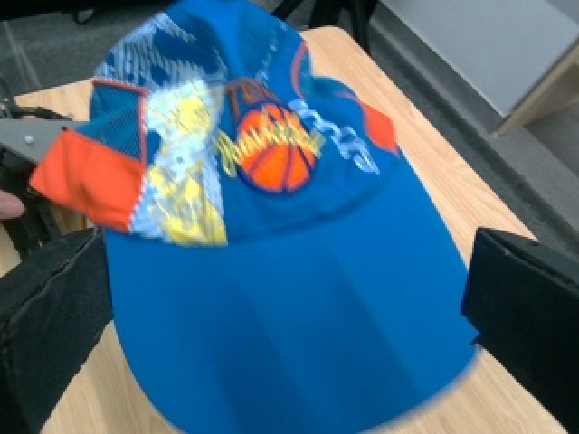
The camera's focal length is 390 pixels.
camera distance point (x=536, y=118) minus point (x=189, y=254) = 144 cm
point (x=351, y=190) camera distance = 16 cm
point (x=393, y=18) camera depth = 166 cm
range to point (x=232, y=49) = 15 cm
point (x=536, y=118) to point (x=351, y=190) straight line = 174 cm
